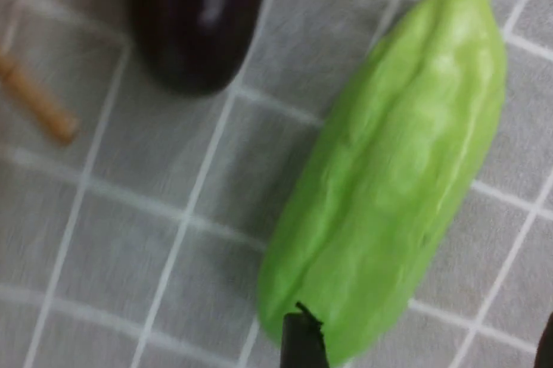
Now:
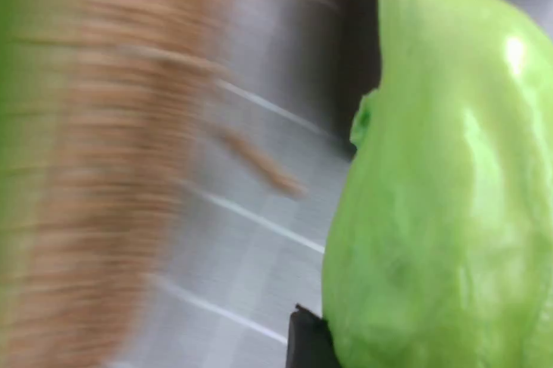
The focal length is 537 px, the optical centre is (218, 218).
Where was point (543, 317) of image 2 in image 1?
moved
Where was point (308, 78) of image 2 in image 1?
out of view
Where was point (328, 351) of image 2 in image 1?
on the gripper
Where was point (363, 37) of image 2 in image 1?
out of view
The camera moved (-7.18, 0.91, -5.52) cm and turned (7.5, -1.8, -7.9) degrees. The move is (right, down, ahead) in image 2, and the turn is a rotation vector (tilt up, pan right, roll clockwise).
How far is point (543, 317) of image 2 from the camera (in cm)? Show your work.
Same point in image 1: it moved, so can't triangulate
Depth by eye ≈ 8.1 cm
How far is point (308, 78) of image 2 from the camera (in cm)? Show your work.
Same point in image 1: out of view, so can't triangulate
Depth by eye ≈ 24.3 cm
